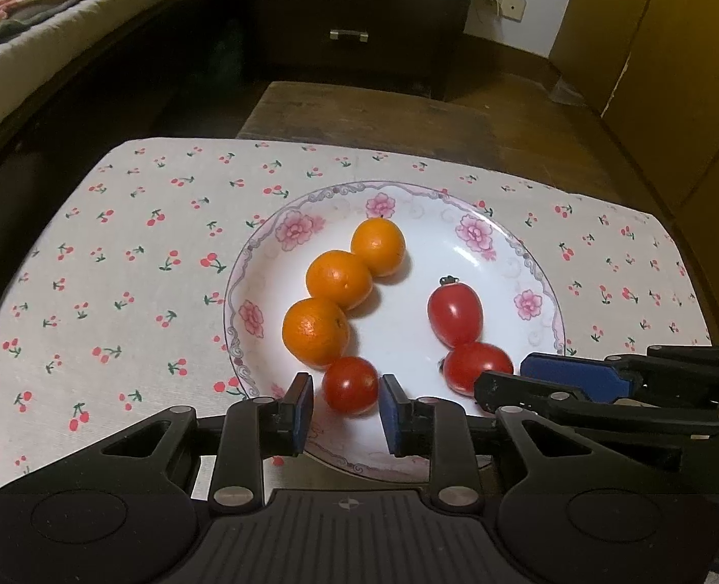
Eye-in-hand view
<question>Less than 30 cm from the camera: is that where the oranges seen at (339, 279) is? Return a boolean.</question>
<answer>True</answer>
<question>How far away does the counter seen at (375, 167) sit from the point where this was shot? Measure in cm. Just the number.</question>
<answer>29.8</answer>
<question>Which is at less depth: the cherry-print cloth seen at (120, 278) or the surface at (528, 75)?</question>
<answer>cherry-print cloth seen at (120, 278)</answer>
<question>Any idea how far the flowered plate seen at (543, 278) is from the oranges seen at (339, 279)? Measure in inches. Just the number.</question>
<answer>4.9</answer>
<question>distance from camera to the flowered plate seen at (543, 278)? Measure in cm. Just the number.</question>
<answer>21.6</answer>
